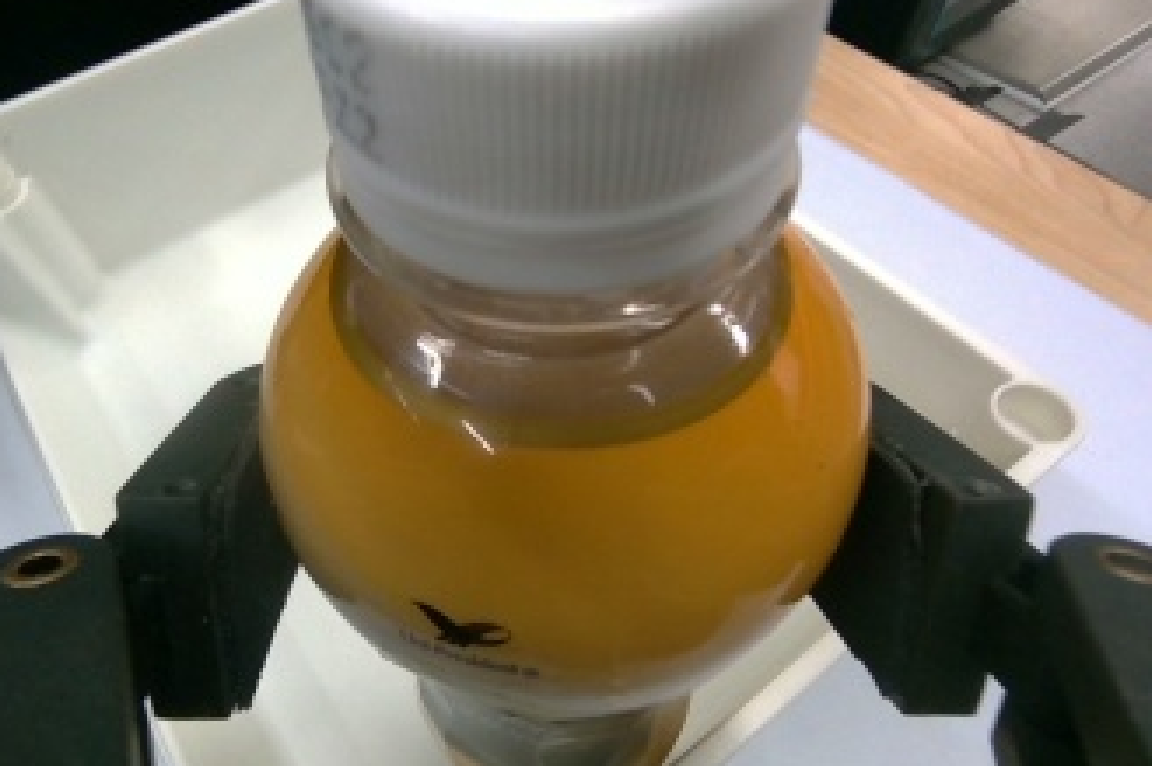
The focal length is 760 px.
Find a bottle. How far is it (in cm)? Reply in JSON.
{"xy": [565, 383], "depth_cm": 6.1}
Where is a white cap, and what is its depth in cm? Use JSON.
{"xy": [561, 106], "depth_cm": 4.4}
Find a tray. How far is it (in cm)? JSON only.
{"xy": [127, 201], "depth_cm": 30.3}
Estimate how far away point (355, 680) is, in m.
0.22
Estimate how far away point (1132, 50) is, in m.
1.51
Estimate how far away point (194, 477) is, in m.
0.07
